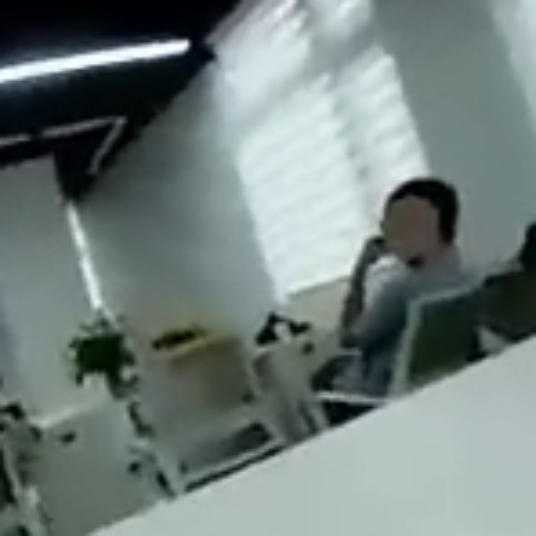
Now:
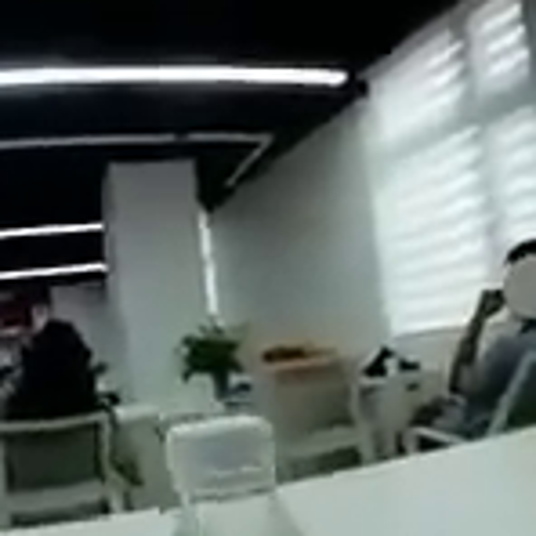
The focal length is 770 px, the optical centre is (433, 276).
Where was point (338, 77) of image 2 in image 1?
[182, 47]
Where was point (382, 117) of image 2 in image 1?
[233, 80]
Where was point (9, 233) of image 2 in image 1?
out of view
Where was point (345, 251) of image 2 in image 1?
[217, 220]
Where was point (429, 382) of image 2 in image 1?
[322, 341]
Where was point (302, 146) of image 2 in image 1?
[157, 122]
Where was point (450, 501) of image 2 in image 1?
[374, 479]
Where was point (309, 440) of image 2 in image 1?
[212, 422]
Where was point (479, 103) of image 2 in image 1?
[329, 49]
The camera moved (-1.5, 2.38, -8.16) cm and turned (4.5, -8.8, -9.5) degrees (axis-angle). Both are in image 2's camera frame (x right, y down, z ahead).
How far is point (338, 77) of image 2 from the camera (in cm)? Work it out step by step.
Match in image 1: (182, 47)
Lens distortion: too large to triangulate
Estimated depth ≈ 507.2 cm
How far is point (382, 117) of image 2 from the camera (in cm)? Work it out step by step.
Match in image 1: (233, 80)
Lens distortion: too large to triangulate
Estimated depth ≈ 508.4 cm
